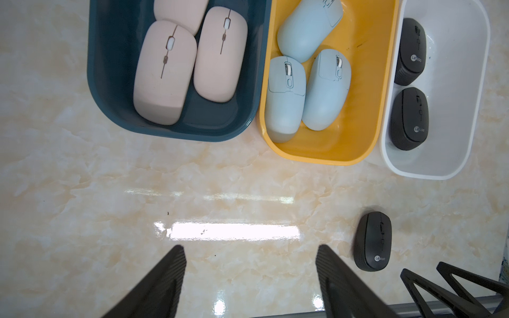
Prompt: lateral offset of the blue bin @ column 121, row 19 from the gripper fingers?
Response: Left: 14.3 cm.

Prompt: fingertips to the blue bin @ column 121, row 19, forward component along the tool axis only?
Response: 17.4 cm.

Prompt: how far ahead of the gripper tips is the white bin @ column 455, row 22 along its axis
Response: 27.0 cm.

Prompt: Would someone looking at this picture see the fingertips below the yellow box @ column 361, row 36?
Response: Yes.

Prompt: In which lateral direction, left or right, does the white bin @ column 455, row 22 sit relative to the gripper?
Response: Right.

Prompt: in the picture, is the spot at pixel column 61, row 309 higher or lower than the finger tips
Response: Lower.

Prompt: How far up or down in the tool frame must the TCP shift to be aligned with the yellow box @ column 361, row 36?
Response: Up: 11.6 cm.

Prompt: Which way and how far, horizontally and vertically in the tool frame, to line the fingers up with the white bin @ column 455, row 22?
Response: Right: 31.4 cm, up: 13.6 cm.

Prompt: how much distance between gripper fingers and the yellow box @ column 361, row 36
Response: 32.2 cm.

